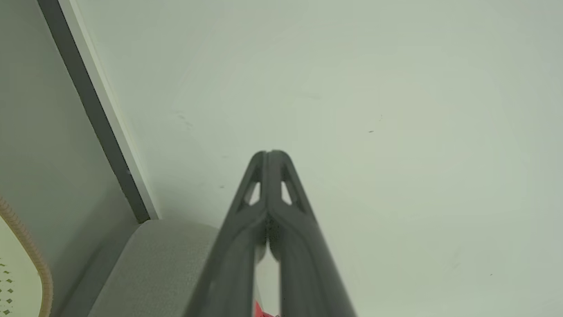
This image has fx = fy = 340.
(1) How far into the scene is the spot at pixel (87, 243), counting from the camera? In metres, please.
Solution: 0.706 m
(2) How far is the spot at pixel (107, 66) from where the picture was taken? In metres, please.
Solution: 0.603 m
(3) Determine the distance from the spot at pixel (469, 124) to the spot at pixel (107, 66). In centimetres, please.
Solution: 68.5 cm
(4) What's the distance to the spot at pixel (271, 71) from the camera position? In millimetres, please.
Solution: 608 mm
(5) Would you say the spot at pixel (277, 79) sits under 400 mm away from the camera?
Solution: No
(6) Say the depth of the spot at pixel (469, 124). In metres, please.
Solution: 0.633 m
